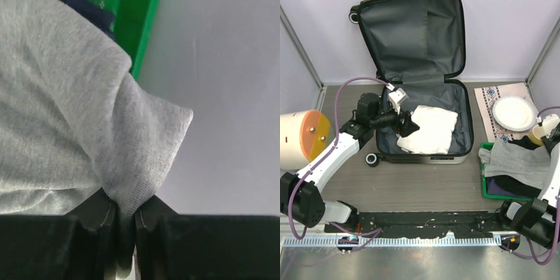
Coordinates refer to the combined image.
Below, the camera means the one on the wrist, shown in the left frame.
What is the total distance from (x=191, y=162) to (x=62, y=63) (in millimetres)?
181

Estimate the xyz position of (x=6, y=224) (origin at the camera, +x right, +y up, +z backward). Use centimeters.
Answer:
(-1.9, -1.2, -3.2)

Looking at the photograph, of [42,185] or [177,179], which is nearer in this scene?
[42,185]

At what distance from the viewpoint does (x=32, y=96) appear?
6.48 inches

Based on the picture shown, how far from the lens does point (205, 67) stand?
0.220m

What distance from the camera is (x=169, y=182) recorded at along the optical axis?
301 mm

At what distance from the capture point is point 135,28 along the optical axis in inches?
10.50

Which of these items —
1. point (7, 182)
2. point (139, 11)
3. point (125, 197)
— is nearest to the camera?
point (125, 197)

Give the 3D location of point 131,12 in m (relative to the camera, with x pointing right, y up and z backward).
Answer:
(-0.011, 0.149, -0.265)

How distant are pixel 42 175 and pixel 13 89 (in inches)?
2.67

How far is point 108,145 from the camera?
106 millimetres

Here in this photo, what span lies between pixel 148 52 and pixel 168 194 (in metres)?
0.184

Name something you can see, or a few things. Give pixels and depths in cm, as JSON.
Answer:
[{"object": "grey garment", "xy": [29, 117], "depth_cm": 16.8}]

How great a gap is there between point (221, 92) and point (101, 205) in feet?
0.565

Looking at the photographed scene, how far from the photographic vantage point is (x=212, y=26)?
0.673 feet

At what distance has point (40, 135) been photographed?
16.6 cm

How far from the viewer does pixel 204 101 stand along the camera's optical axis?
229 mm
